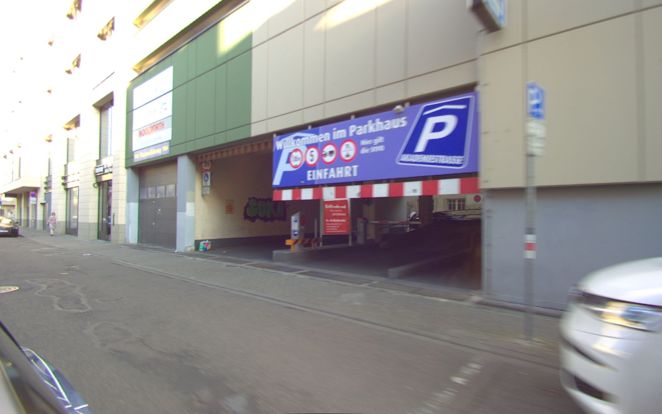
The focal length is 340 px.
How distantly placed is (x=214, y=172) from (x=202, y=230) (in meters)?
2.56

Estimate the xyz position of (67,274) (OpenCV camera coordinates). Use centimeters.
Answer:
(-713, 183, 947)

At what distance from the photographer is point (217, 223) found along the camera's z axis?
15.4 metres

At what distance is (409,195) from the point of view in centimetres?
742

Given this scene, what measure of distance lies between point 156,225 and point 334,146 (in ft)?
39.0

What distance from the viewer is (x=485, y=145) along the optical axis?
6221 mm

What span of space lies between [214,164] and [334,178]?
843cm

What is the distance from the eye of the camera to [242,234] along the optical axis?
53.8ft

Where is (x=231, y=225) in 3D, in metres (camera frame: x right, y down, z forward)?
(-4.39, 0.87, 15.95)

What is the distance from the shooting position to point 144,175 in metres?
18.1

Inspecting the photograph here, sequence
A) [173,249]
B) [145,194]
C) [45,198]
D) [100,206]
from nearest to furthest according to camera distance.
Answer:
[173,249] < [145,194] < [100,206] < [45,198]

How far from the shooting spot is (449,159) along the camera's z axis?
22.4 ft

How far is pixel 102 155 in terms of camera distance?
873 inches

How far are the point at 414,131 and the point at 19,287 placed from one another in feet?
29.9

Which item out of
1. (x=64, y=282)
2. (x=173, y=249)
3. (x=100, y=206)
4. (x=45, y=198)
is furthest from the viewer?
(x=45, y=198)

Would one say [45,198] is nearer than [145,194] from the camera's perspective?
No

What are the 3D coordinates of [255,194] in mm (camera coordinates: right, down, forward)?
(-3490, -571, 16981)

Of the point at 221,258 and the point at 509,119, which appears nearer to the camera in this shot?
the point at 509,119

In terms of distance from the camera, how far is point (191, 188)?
14.2m

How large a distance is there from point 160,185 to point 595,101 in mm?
16616

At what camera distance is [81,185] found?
22.8 m

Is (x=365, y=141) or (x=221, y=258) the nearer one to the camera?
(x=365, y=141)

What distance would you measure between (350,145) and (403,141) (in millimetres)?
1441
